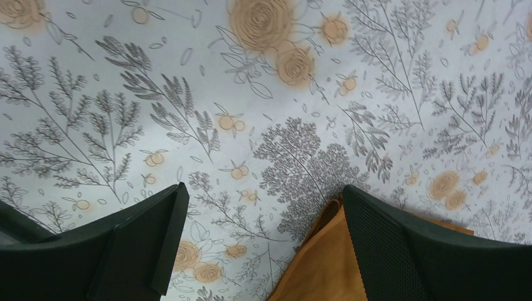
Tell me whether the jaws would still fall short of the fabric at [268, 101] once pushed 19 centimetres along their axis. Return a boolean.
False
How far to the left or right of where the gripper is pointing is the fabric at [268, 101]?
0.3 centimetres right.
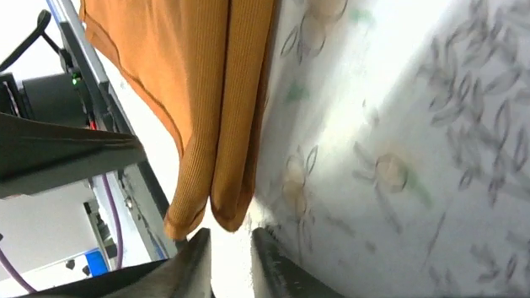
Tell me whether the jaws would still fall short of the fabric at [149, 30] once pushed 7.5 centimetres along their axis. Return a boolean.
True
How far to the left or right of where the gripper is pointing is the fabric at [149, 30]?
4.3 centimetres left.
